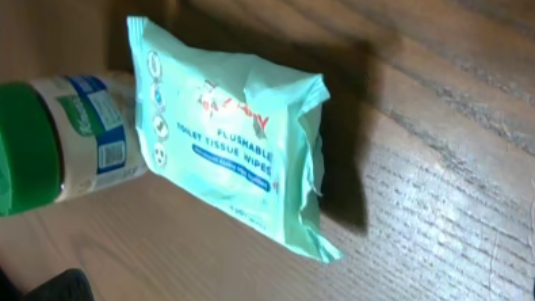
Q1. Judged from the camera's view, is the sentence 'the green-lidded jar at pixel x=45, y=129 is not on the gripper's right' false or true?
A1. true

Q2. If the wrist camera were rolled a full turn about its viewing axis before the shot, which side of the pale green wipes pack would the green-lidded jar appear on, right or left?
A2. left

